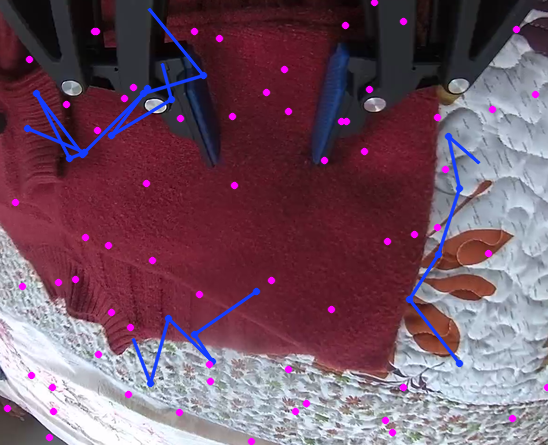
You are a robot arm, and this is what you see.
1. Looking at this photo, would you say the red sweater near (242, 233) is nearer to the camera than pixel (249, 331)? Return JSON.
{"estimate": true}
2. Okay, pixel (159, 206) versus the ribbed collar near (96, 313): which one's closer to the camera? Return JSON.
{"estimate": "pixel (159, 206)"}
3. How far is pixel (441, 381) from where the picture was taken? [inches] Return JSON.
{"estimate_in": 6.1}
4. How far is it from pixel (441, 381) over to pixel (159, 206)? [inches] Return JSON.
{"estimate_in": 8.4}
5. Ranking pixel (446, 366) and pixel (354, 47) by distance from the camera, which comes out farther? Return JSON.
{"estimate": "pixel (446, 366)"}
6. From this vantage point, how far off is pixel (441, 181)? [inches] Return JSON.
{"estimate_in": 4.5}
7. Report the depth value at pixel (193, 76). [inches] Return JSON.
{"estimate_in": 2.8}
